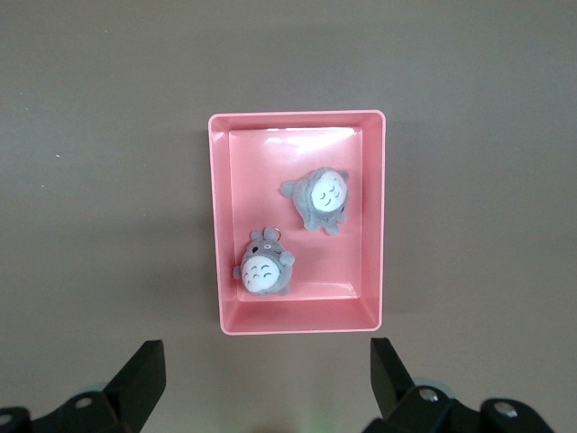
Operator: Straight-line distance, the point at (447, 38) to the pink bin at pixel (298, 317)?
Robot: 0.503 m
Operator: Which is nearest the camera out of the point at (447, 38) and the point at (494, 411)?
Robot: the point at (494, 411)
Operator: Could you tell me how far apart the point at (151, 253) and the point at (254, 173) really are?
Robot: 0.228 m
